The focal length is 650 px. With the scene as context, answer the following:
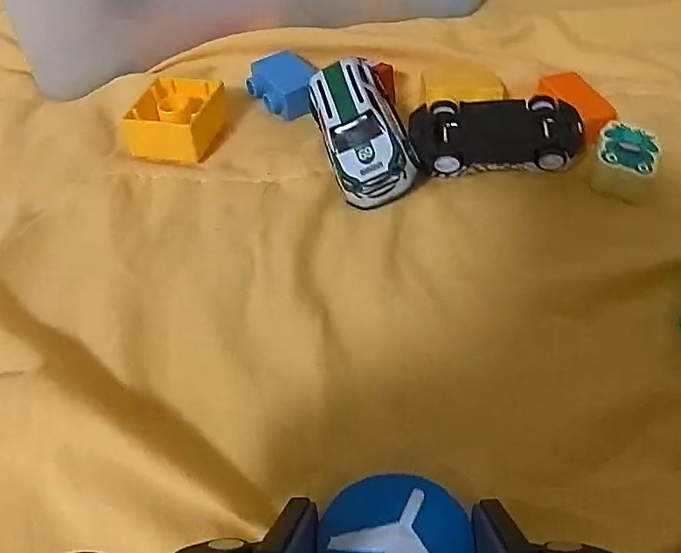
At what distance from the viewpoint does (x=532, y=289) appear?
0.201 m

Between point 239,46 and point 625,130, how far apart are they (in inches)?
6.87

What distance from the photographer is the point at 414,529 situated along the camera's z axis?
137mm

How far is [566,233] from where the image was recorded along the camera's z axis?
216 millimetres

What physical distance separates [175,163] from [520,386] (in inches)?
6.01

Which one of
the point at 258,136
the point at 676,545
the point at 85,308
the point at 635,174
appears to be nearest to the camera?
the point at 676,545

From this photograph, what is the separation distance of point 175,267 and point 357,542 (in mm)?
111

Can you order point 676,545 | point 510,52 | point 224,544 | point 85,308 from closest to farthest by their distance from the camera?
point 224,544 < point 676,545 < point 85,308 < point 510,52

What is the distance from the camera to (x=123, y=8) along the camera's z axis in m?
0.265

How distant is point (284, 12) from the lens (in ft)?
0.974

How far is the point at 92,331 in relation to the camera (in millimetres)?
193

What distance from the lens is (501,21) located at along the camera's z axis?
1.005 feet

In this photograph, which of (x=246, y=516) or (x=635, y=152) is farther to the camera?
(x=635, y=152)

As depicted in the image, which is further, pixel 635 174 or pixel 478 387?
pixel 635 174

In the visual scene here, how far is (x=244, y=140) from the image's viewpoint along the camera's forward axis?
10.06 inches

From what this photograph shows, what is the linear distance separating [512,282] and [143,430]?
12.1cm

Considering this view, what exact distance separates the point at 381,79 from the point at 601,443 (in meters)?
0.167

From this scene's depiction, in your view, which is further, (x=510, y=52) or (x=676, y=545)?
(x=510, y=52)

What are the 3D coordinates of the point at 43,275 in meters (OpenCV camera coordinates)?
(-0.103, -0.003, 0.209)

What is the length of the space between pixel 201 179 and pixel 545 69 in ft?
0.513

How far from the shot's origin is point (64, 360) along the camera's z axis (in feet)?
0.599

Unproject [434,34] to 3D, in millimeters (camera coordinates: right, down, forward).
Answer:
(42, -116, 292)

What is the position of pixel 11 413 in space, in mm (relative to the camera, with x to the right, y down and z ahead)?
(-95, 36, 167)
